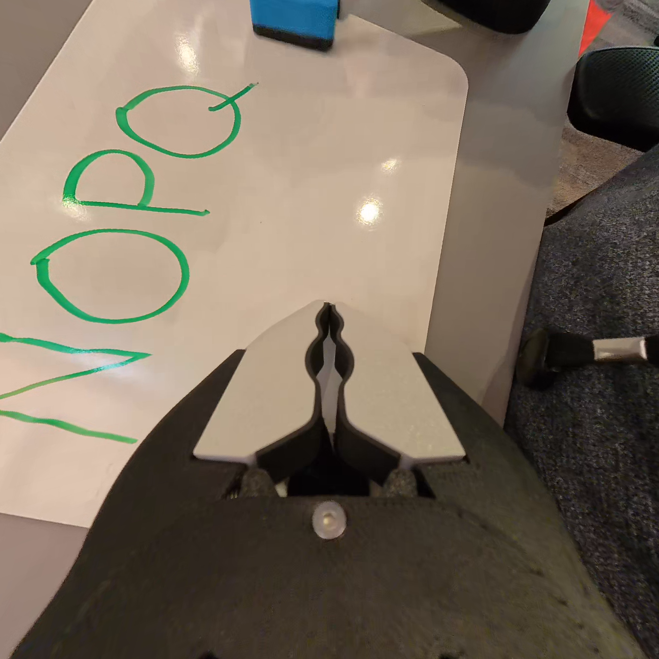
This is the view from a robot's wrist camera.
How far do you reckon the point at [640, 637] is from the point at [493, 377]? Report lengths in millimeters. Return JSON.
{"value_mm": 101}

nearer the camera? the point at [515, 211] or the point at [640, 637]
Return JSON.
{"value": "point at [640, 637]"}

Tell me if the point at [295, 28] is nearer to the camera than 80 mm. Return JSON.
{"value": false}

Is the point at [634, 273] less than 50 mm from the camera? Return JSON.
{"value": false}

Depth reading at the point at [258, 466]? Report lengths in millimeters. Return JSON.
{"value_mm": 63}

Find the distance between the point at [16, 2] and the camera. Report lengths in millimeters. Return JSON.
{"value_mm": 148}

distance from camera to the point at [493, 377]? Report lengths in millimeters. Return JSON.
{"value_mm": 158}

